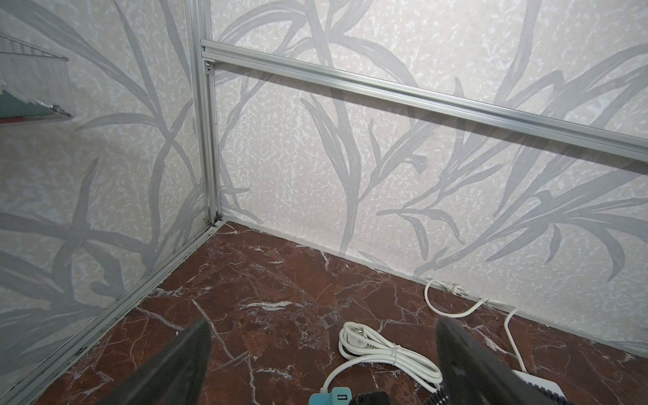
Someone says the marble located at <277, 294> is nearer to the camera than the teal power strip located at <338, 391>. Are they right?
no
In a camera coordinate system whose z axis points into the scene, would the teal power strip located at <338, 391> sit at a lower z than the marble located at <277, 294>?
yes
